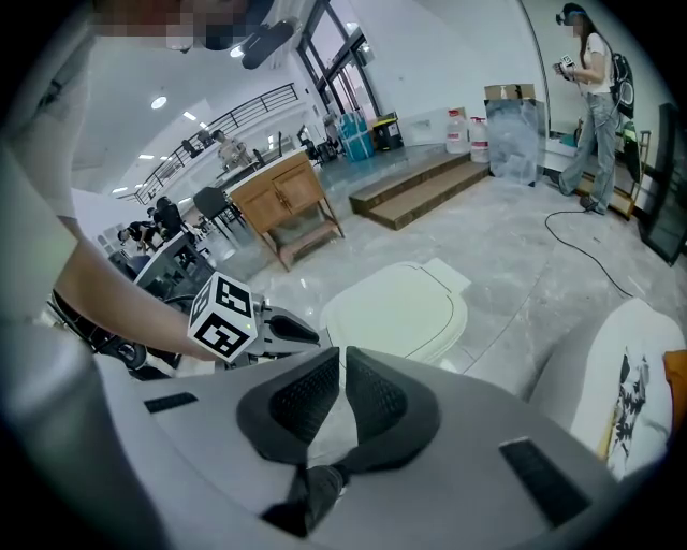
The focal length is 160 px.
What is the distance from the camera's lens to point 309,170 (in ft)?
3.26

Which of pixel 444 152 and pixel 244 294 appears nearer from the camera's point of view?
pixel 244 294

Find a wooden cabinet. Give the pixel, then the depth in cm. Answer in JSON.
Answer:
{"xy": [284, 199], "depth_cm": 103.0}

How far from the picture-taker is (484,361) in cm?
42.7

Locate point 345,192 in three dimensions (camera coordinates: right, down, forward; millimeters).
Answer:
(5, -797, 1550)

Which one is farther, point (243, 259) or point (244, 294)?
point (243, 259)

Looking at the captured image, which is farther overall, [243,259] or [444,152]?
[444,152]

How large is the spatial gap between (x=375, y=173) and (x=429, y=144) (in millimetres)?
1377

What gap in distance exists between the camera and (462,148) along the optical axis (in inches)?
55.99

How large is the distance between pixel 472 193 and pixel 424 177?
0.48 metres

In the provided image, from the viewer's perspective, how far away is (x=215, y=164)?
192.33 inches

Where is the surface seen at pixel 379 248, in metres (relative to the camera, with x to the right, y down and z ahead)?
(0.239, -0.158, 1.096)

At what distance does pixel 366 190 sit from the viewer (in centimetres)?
148.5

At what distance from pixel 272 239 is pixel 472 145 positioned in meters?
2.43

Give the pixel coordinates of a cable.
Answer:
[580,249]

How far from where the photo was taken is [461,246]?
824mm

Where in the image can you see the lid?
(397, 313)

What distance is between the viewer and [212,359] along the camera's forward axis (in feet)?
0.66

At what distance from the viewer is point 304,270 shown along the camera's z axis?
1.28 m

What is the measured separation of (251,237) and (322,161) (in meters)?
5.50
